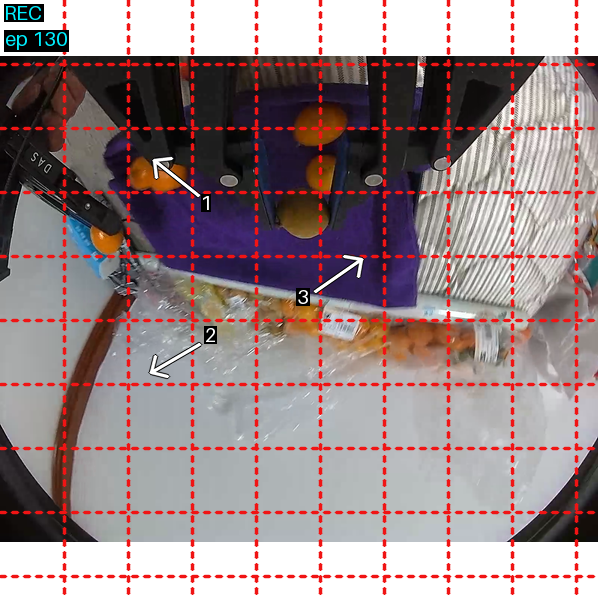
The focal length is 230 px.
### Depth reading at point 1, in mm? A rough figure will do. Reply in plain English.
Point 1 sits about 60 millimeters away.

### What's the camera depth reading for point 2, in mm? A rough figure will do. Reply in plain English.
Estimated at 424 millimeters.

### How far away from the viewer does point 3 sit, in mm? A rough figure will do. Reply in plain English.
About 237 millimeters from the camera.

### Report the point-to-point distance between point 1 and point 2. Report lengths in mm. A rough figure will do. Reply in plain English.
Around 537 millimeters.

